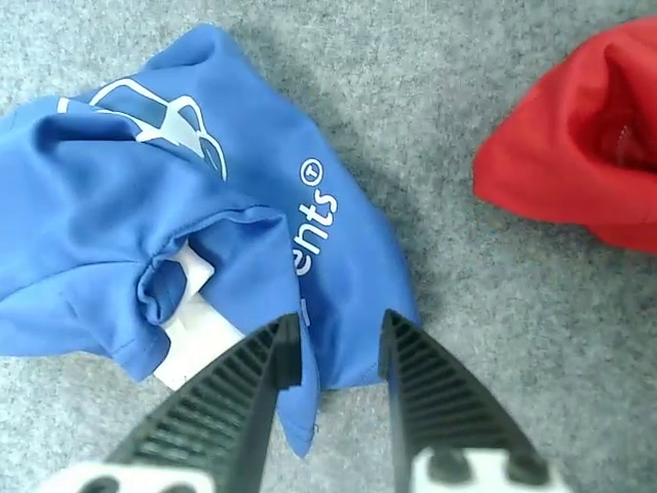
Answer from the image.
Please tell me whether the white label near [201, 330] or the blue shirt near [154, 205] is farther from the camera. I think the white label.
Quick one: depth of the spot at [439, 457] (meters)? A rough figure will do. About 0.08 m from the camera.
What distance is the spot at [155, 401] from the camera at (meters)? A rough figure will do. About 0.27 m.
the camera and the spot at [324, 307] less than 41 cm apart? yes
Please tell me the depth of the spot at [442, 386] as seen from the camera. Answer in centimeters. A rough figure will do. Its depth is about 10 cm.
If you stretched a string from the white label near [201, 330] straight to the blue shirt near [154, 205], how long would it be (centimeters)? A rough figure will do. Best guess: 6 cm.
